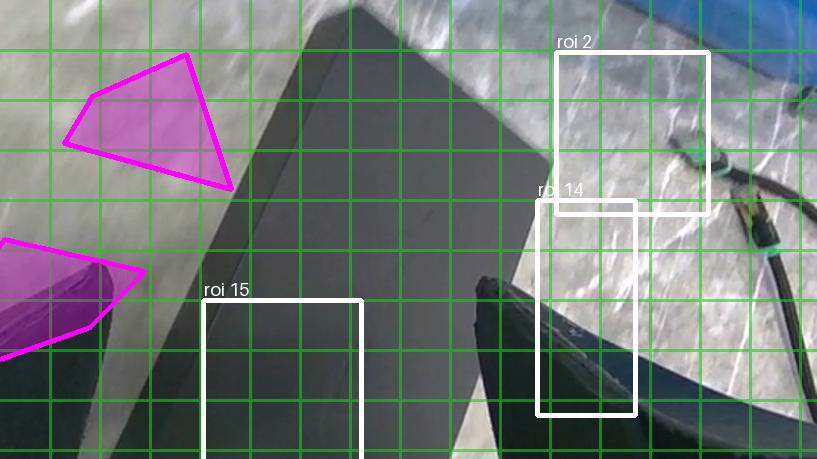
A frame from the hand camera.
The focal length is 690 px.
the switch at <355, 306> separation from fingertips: 6.1 centimetres
